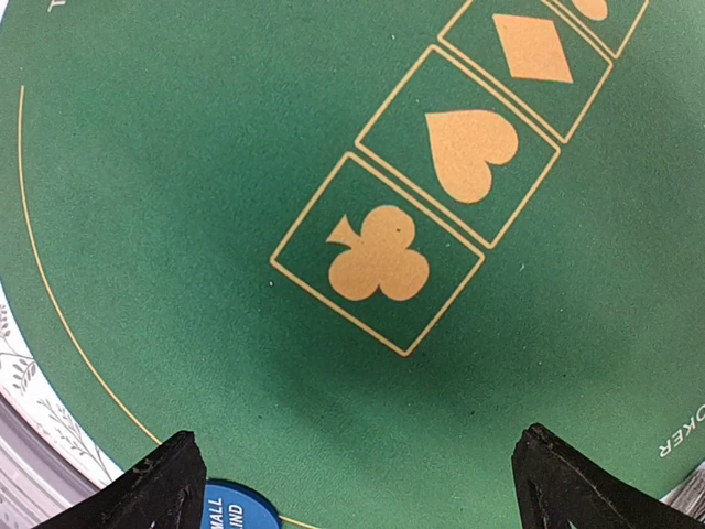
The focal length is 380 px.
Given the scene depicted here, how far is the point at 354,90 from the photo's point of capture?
4.26 inches

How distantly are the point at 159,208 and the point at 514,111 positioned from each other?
123 mm

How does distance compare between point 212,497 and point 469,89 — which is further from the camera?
point 212,497

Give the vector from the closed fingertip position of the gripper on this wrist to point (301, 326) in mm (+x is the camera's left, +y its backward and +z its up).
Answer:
(19, -28, 31)

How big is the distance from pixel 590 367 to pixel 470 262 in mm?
68

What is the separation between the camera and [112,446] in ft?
0.442

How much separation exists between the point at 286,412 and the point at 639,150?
163mm

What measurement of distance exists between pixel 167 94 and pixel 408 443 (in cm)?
15.2

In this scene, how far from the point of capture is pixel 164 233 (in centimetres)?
11.7

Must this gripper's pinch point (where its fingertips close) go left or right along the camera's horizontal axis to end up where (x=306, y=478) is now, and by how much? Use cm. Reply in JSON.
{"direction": "left", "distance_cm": 2.0}

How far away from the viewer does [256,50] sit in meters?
0.106

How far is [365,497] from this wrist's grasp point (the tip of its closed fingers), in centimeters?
6.0

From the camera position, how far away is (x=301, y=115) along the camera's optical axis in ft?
0.360

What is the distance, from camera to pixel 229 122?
11.1cm

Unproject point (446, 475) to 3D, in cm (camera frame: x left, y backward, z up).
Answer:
(-3.7, -13.1, -8.6)

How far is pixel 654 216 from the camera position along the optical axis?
111 millimetres

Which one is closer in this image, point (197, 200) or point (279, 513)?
point (197, 200)

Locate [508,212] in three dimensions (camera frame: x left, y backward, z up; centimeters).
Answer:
(-5.0, -11.3, 1.6)

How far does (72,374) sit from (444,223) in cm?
16.6

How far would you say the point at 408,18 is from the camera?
103 mm

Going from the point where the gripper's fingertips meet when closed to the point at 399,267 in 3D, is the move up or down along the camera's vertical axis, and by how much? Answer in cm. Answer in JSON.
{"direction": "up", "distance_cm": 5.1}

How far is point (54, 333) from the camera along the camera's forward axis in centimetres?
12.6

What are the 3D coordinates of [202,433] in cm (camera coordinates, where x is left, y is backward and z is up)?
(6.0, -13.0, -6.8)
